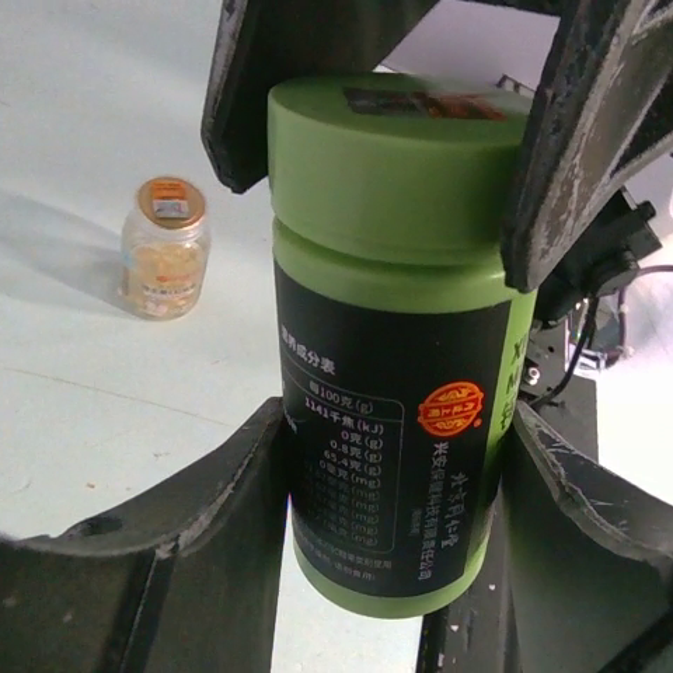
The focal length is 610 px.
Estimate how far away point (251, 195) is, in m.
0.48
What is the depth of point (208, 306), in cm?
42.1
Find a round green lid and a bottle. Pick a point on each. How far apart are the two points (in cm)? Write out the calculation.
Round green lid: pixel (391, 143), depth ≈ 7.6 cm
Bottle: pixel (404, 318), depth ≈ 8.7 cm
Difference across the image ≈ 2.2 cm
Depth difference = 8.7 - 7.6 = 1.1 cm
Straight-line distance = sqrt(difference across the image^2 + depth difference^2) = sqrt(2.2^2 + 1.1^2) = 2.5 cm
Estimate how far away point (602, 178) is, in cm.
9.6
